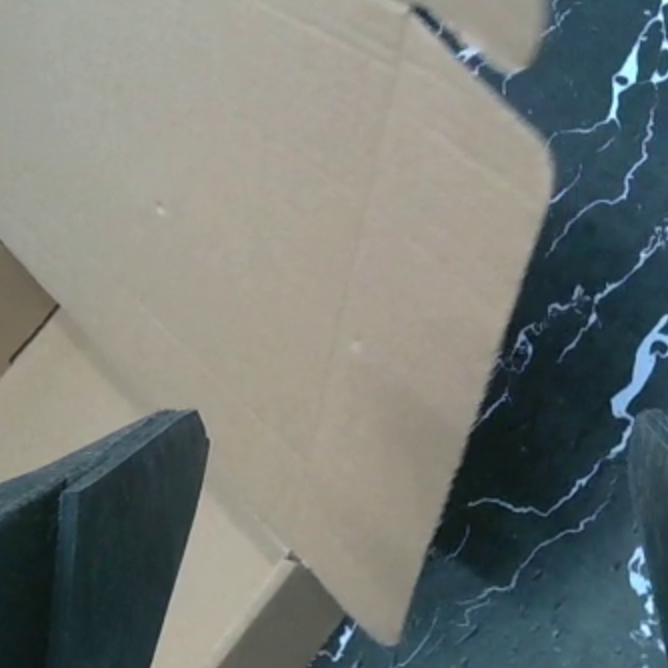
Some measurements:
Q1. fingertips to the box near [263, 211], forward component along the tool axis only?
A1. 0.088 metres

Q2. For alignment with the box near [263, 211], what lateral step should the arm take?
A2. Left 0.044 metres

